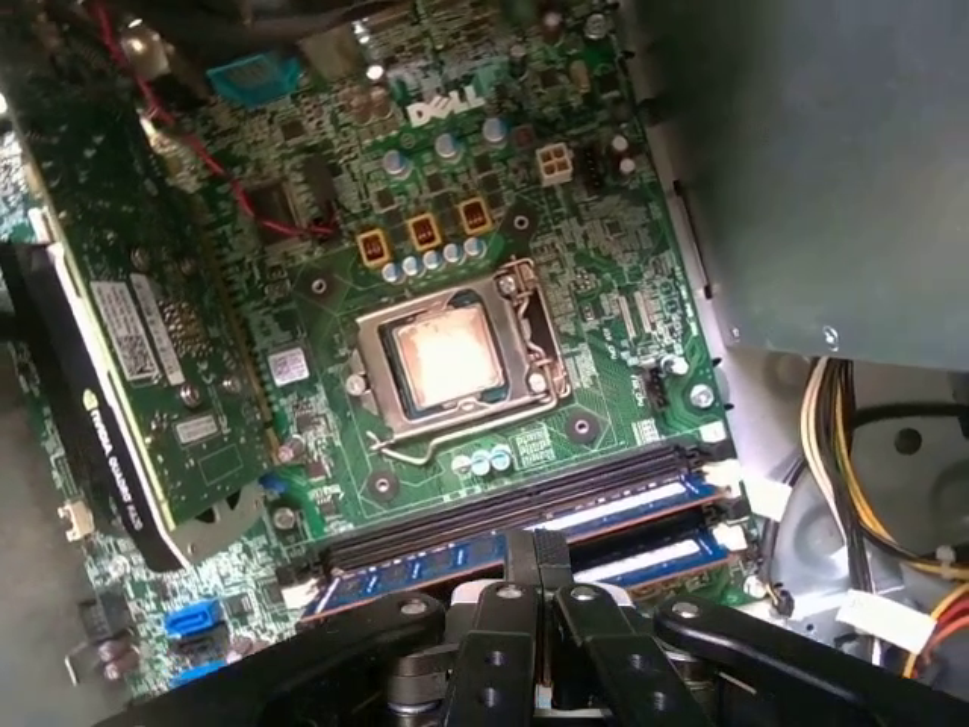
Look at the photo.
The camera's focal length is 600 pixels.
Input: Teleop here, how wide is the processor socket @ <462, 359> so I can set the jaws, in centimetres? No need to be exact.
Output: 5 cm
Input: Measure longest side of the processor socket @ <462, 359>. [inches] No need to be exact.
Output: 3 in
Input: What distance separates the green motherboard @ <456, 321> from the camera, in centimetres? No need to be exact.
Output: 21 cm
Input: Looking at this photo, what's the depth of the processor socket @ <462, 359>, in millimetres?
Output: 208 mm
